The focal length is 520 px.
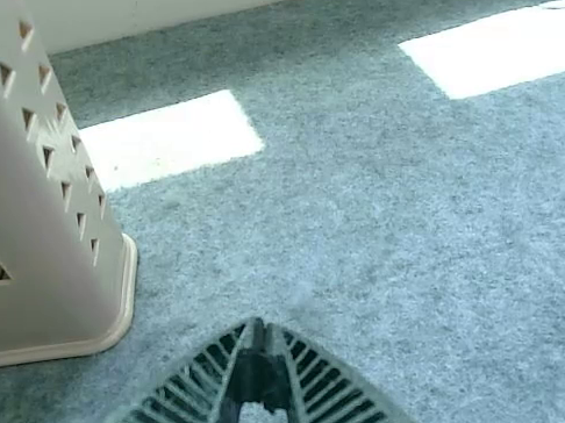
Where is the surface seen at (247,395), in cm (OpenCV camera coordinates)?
(-0.8, 4.2, 11.9)

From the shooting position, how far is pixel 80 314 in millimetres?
225

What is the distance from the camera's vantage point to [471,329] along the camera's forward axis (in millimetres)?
235

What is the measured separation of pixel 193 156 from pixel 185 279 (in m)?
0.097

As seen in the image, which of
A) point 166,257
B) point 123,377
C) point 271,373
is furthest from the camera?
point 166,257

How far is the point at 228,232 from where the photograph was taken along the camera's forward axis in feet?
0.937

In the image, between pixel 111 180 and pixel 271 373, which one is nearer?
pixel 271 373

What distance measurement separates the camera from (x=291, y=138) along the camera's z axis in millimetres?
340

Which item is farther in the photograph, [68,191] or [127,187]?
[127,187]

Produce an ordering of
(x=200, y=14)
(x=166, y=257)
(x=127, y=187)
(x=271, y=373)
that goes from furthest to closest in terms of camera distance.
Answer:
(x=200, y=14) > (x=127, y=187) > (x=166, y=257) > (x=271, y=373)

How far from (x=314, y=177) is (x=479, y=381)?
14.8 centimetres

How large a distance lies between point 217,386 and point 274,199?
0.203m

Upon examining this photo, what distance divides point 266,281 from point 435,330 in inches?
3.31

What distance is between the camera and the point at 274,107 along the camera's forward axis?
36.6 cm

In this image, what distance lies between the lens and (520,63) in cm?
38.5

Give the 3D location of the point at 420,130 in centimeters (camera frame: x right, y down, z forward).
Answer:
(8.9, -5.2, 33.9)

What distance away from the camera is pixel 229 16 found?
46.2 cm

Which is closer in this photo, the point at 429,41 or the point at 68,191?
the point at 68,191

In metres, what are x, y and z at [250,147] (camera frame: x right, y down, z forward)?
(-0.020, -0.041, 0.337)

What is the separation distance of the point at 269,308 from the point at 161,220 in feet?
0.287

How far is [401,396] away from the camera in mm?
216

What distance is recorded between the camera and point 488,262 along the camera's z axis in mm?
262

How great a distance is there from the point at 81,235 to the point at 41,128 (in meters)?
0.049
